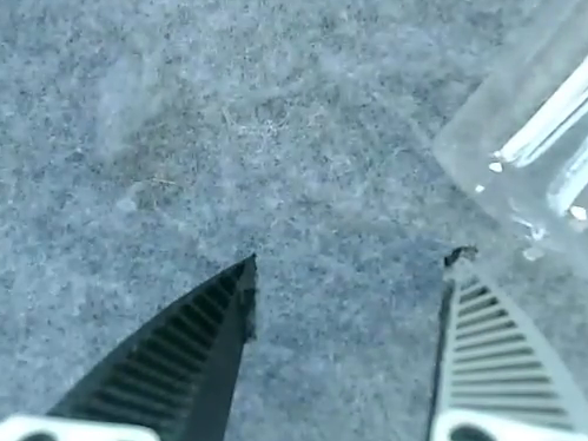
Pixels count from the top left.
Guess how far pixel (103, 379) is from the lens. Report lengths in centimeters. Format: JSON
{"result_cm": 8.9}

Guess how far pixel (169, 274) is from the lens. Report lengths in centimeters. Format: JSON
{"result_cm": 13.8}

Guess how far pixel (228, 27) is from the lens. Report lengths in centimeters. Format: JSON
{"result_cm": 13.4}

Guess how far pixel (407, 372) is from the lens. Report lengths in centimeters. Format: JSON
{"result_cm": 13.0}

Guess how far pixel (117, 228) is from the lens. Report lengths in centimeters. Format: JSON
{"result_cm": 14.0}

